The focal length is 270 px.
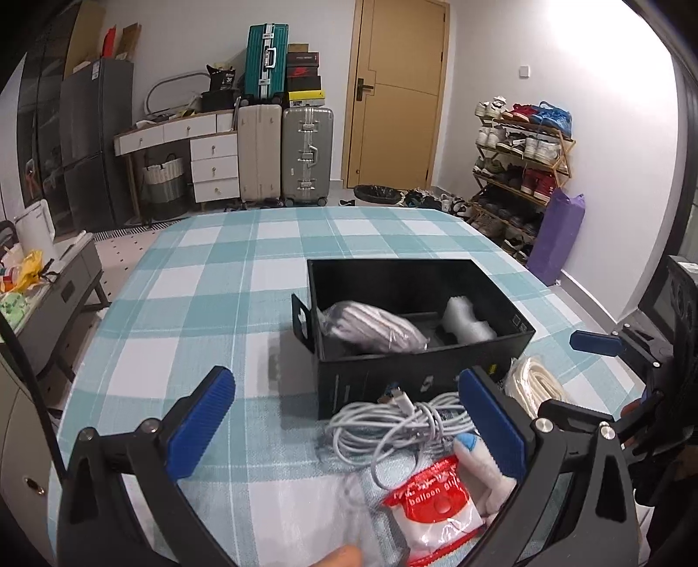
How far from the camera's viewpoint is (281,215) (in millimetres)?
530

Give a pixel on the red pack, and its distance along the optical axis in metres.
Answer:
[431,502], 0.118 metres

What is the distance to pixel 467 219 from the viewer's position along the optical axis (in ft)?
5.996

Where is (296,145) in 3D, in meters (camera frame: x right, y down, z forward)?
(-0.346, -0.978, 1.605)

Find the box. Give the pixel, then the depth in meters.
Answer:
(419, 380), 0.174 meters

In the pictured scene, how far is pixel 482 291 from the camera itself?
0.249m

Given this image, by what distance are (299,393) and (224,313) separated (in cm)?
13.2

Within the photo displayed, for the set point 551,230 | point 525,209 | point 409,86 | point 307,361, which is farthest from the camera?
point 409,86

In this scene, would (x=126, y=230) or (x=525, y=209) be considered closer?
(x=525, y=209)

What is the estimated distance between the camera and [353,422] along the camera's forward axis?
15.3cm

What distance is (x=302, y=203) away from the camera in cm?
187.5

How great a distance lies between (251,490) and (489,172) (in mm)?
1874

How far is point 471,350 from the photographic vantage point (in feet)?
0.551

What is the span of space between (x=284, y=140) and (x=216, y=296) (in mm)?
1660

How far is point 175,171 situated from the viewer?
4.933 ft

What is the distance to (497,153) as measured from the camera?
4.814ft

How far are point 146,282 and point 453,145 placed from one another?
259.0 cm

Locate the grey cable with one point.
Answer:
(392,428)

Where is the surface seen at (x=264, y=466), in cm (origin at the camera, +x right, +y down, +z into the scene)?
(-5.8, 12.3, 15.0)

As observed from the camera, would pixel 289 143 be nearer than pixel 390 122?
Yes
